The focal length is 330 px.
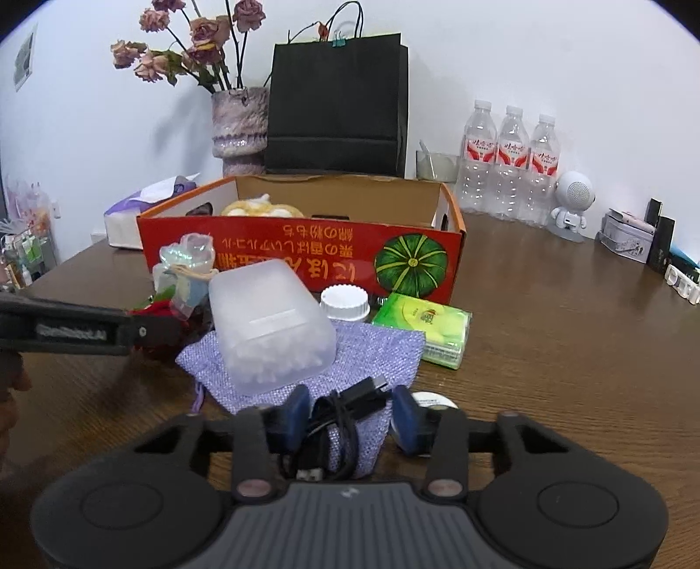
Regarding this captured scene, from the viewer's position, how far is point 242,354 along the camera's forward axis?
6.53 inches

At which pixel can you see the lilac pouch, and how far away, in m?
(376,350), 0.196 m

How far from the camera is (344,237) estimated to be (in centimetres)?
25.9

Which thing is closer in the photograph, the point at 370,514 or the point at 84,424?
the point at 370,514

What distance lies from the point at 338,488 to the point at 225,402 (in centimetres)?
13.6

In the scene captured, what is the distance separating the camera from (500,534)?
0.133 ft

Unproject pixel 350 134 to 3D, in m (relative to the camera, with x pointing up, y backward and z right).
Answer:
(0.318, -0.509, -0.002)

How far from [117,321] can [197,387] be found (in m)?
0.077

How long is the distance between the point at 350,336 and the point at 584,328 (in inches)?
9.30

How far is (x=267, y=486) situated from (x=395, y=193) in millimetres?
448

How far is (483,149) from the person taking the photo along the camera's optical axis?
1.642ft

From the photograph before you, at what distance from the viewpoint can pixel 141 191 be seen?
1.336 feet

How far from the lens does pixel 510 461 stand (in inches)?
2.49

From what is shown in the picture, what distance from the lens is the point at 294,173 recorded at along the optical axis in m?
0.574

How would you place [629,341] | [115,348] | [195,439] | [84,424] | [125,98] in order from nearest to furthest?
[195,439] → [115,348] → [84,424] → [629,341] → [125,98]

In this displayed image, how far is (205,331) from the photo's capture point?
0.219 m

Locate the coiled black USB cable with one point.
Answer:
(346,409)

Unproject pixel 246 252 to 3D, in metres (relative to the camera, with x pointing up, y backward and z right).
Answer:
(0.058, -0.284, -0.096)

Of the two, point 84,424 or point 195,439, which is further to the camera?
point 84,424
